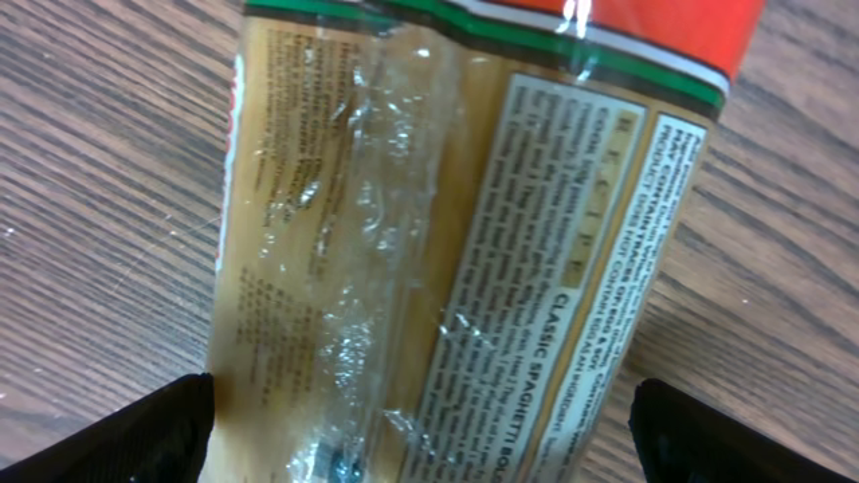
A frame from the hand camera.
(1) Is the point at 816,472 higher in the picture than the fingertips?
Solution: No.
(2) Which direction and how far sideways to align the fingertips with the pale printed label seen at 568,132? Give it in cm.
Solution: Just about 2cm right.
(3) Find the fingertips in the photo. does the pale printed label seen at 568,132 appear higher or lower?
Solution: The pale printed label seen at 568,132 is higher in the photo.
